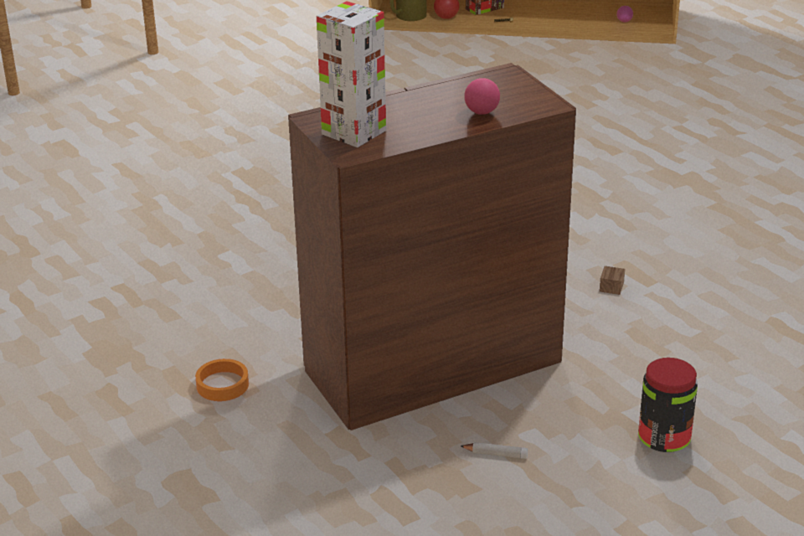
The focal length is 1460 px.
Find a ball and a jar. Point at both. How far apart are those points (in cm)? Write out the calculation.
Ball: pixel (481, 96), depth ≈ 227.3 cm
Jar: pixel (667, 404), depth ≈ 232.2 cm
Offset in the image plane ≈ 57.0 cm
Depth offset = 232.2 − 227.3 = 4.9 cm
Total distance = √(offset in the image plane² + depth offset²) = √(57.0² + 4.9²) = 57.2 cm
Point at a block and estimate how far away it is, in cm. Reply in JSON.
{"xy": [611, 280], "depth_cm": 275.7}
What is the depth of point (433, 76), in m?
3.583
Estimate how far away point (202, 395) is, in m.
2.521
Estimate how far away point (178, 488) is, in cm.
232.3
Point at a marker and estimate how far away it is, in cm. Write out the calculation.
Pixel: (497, 450)
Edge pixels: (461, 446), (527, 453)
Span in the image = √((527 − 461)² + (453 − 446)²) = 66 px
Actual span ≈ 10.9 cm
Distance from the camera = focal length × actual span / span in the image = 1460 × 10.9 / 66 = 241.1 cm
